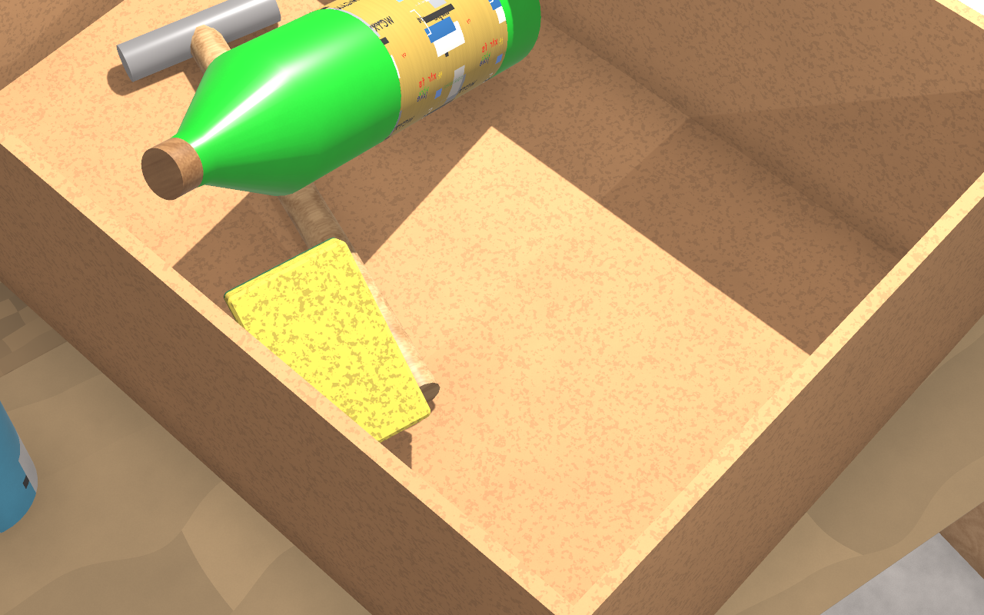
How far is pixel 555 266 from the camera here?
1054mm

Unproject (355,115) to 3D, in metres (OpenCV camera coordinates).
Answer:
(-0.078, -0.109, 0.952)

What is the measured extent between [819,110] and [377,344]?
0.307 metres

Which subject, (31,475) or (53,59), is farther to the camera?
(53,59)

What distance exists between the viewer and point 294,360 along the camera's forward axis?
3.039ft

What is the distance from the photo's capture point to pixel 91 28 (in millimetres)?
1163

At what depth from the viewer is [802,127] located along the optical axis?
103.6 centimetres

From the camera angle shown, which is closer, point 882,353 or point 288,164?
point 882,353

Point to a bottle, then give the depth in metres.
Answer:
(334,89), 0.937 metres

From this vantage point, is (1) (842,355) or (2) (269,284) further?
(2) (269,284)

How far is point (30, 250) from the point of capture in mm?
943

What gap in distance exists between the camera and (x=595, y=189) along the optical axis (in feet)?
3.562

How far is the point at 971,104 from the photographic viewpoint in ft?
2.998

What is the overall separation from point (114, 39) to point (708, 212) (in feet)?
1.403

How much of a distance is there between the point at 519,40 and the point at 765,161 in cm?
17.8

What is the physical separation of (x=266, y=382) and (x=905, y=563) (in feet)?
4.081

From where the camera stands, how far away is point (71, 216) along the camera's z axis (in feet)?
2.729

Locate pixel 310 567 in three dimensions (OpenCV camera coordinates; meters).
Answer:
(-0.103, 0.148, 0.950)
